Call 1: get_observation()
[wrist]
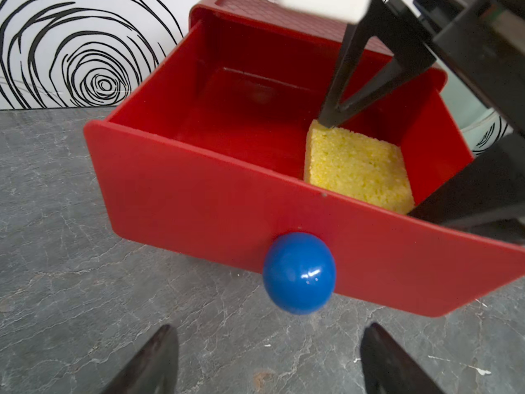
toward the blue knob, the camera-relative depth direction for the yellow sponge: closer
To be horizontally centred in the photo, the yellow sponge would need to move left.
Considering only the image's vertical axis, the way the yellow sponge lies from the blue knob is up.
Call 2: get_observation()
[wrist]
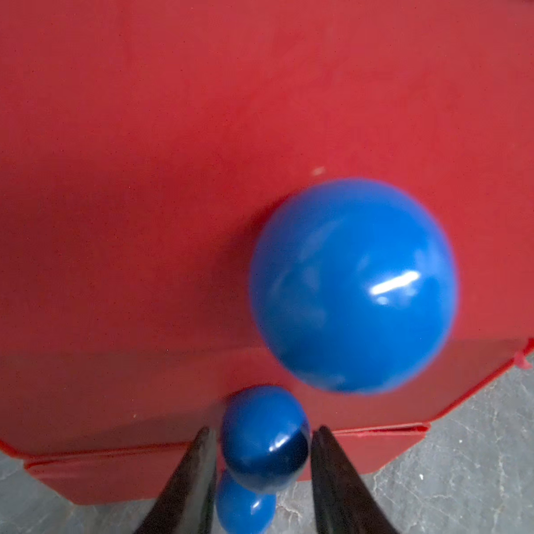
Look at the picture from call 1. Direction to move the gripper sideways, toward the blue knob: right.
